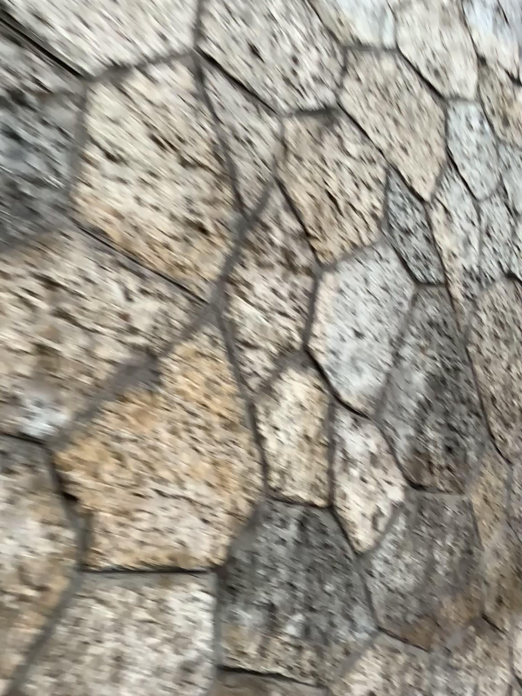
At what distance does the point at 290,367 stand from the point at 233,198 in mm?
396

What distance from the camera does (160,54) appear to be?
3.77ft

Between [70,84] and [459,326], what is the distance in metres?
1.29

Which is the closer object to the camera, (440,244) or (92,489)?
(92,489)

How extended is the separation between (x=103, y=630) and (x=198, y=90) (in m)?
1.05

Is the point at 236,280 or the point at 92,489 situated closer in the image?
the point at 92,489

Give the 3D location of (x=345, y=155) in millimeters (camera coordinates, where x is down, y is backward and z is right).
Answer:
(-478, -1499, 220)

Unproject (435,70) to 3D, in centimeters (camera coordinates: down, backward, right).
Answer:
(-84, -181, 54)

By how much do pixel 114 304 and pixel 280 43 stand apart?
30.3 inches

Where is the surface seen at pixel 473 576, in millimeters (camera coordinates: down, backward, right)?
(712, -1756, 643)

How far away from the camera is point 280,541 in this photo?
1.28m

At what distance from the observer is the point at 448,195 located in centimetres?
181

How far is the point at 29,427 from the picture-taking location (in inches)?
37.0

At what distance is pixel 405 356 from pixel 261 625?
79 centimetres

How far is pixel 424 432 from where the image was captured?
5.42ft

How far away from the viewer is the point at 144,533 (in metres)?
1.07

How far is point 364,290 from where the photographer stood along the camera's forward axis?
151 cm

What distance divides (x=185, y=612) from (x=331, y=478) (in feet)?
1.51

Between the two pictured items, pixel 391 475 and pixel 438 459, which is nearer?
pixel 391 475

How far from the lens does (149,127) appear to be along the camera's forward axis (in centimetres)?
113

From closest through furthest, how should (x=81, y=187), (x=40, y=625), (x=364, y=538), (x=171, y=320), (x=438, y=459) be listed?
(x=40, y=625), (x=81, y=187), (x=171, y=320), (x=364, y=538), (x=438, y=459)

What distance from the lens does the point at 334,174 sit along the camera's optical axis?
1.47 m

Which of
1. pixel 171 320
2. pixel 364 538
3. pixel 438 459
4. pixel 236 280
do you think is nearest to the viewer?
pixel 171 320
